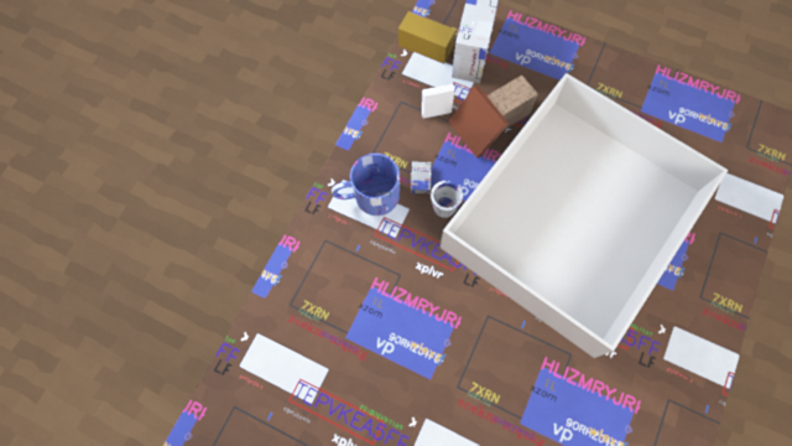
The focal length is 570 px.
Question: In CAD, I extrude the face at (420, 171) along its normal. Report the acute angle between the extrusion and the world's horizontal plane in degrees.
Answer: 90°.

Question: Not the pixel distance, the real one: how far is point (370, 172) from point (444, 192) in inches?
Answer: 5 in.

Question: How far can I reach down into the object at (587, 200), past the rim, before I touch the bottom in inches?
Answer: 3 in.

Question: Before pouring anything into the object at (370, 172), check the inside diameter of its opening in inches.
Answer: 3 in.

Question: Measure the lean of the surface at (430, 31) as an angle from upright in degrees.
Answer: 90°.

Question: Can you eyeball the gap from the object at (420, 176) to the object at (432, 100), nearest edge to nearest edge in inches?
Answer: 4 in.

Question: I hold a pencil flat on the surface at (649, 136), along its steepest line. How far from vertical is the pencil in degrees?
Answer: 0°.

